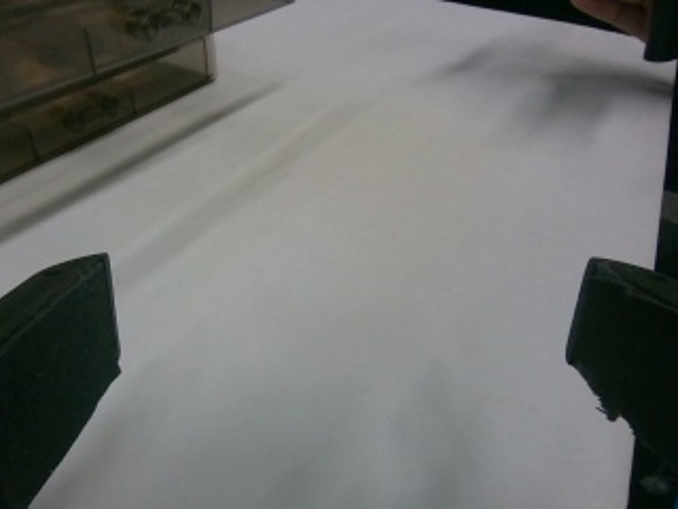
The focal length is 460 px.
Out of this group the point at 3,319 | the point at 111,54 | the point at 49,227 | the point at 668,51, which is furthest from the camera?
the point at 668,51

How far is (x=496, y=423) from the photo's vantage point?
6.16 inches

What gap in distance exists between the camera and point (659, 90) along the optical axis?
40.4 centimetres

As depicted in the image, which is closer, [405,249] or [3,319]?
[3,319]

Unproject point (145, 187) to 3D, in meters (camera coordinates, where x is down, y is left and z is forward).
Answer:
(-0.036, 0.105, 0.240)

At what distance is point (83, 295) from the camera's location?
0.07 m

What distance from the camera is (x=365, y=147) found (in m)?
0.29

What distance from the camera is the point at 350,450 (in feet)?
0.47

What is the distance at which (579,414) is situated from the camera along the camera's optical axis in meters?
0.16

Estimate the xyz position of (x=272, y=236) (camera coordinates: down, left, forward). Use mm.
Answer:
(-9, 32, 220)

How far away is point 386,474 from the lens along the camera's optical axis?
13.9 cm

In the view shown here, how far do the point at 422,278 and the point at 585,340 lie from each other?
12.0 centimetres

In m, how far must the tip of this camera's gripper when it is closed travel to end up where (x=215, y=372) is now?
0.07

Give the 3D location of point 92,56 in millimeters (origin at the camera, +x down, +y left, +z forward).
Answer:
(-78, 98, 173)

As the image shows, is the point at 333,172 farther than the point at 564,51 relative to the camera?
No

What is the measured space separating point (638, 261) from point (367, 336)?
141 millimetres

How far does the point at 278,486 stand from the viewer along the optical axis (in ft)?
0.44

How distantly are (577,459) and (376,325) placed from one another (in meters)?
0.08

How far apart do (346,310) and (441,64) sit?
0.31m

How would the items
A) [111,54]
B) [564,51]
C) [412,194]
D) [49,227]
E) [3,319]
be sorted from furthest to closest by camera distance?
[564,51] → [412,194] → [49,227] → [111,54] → [3,319]

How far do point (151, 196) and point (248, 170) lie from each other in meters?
0.06

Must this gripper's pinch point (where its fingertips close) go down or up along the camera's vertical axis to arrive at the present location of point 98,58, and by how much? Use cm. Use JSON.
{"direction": "up", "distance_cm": 8.6}

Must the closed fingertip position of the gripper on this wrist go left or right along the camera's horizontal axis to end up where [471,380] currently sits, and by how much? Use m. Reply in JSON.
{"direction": "right", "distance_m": 0.047}

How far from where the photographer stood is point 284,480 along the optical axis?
13.4cm

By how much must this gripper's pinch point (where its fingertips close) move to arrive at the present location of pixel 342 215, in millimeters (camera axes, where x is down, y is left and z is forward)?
(-28, -2, 123)

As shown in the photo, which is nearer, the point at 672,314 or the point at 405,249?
the point at 672,314
